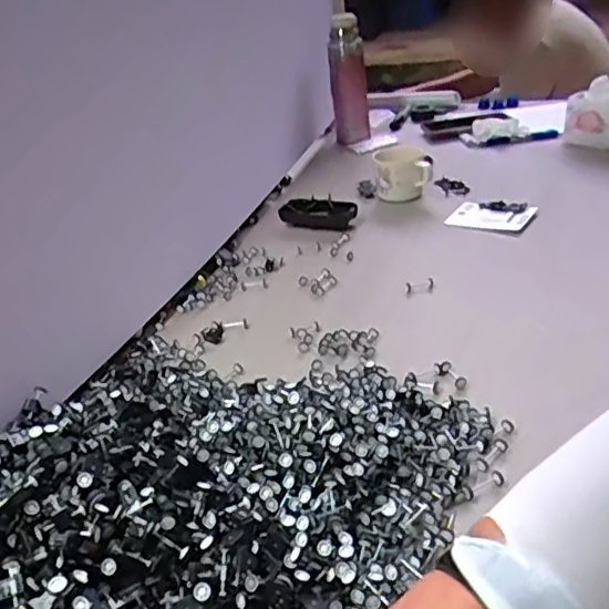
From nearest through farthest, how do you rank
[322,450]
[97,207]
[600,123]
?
[322,450], [600,123], [97,207]

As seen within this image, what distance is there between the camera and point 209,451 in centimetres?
48.2

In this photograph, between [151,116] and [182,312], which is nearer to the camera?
[182,312]

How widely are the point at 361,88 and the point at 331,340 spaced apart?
0.625 metres

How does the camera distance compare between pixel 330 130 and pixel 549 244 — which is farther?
pixel 330 130

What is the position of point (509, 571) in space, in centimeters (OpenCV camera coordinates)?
(8.3, 10.8, 25.8)

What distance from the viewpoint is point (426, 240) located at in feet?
2.584

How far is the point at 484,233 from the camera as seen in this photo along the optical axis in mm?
806

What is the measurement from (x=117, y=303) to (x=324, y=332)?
83.0 cm

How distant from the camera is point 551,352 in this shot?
0.736 metres

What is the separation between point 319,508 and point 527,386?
0.440 meters

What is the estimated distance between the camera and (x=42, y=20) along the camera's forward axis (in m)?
1.093

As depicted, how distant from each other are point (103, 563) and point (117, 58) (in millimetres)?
946

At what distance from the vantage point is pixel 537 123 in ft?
3.443

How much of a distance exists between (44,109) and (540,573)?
1.167 meters

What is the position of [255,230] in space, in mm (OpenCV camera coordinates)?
(-68, -102, 884)

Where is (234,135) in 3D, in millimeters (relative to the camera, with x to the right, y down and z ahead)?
(-124, -299, 1128)

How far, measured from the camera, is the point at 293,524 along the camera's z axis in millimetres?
418

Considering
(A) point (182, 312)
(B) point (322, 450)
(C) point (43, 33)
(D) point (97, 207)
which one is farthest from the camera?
(D) point (97, 207)

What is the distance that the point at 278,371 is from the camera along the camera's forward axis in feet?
2.040

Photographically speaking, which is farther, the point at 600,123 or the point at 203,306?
the point at 600,123

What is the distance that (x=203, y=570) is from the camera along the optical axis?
0.377 m

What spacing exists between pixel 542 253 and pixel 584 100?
0.345m
